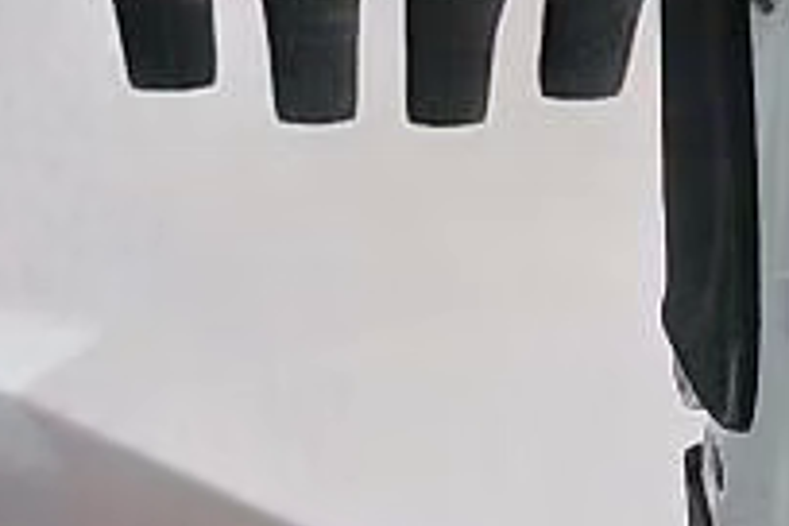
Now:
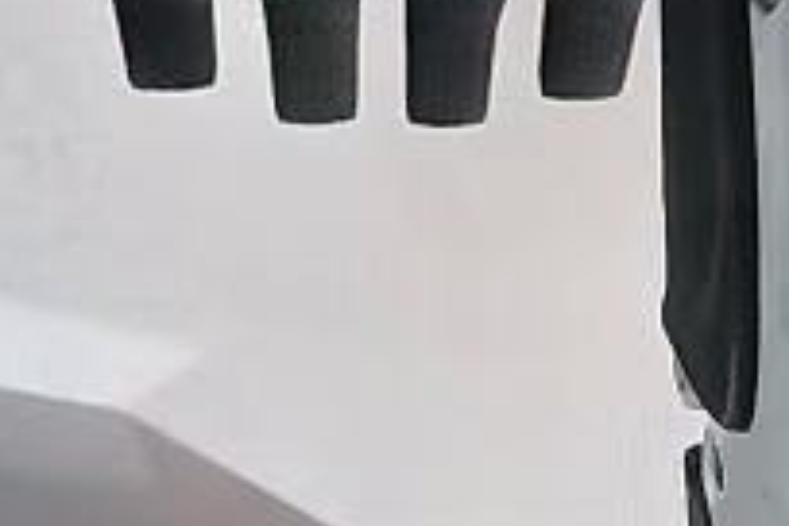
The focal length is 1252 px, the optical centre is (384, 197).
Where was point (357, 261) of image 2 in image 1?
[249, 226]
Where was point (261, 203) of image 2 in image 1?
[140, 171]
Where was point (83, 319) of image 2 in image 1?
out of view
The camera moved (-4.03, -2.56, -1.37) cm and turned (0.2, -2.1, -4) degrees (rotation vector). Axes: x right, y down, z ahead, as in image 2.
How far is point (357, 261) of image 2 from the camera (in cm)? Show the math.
Same point in image 1: (249, 226)
Lens distortion: small
Without the rotation = (249, 226) rotated by (-0.2, 2.1, 4) degrees = (293, 222)
Shift in x = 293 - 357 = -64 px
Pixels from centre = 293 - 384 = -91 px
Depth = (focal length * move right - pixels from centre * move ahead) / shift = (1252 * (-4.03) - (-91) * (-1.37)) / (-64) = (-5045.56 - 124.67) / (-64) = -5170.23 / (-64) = 80.8 cm
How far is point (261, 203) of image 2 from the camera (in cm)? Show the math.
Same point in image 1: (140, 171)
Lens distortion: small
Without the rotation = (140, 171) rotated by (-0.2, 2.1, 4) degrees = (190, 160)
Shift in x = 190 - 261 = -71 px
Pixels from centre = 190 - 384 = -194 px
Depth = (focal length * move right - pixels from centre * move ahead) / shift = (1252 * (-4.03) - (-194) * (-1.37)) / (-71) = (-5045.56 - 265.78) / (-71) = -5311.34 / (-71) = 74.8 cm
